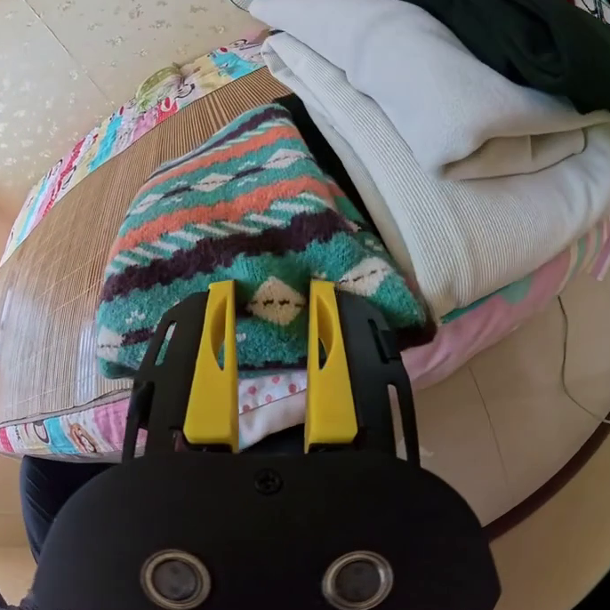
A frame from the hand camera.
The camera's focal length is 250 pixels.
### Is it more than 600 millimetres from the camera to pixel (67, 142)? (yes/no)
yes

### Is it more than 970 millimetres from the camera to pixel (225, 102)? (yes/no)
no

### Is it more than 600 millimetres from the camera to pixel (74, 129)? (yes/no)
yes

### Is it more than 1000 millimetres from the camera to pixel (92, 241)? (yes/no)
no

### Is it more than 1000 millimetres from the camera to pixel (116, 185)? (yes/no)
no

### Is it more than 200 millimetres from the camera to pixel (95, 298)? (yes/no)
yes

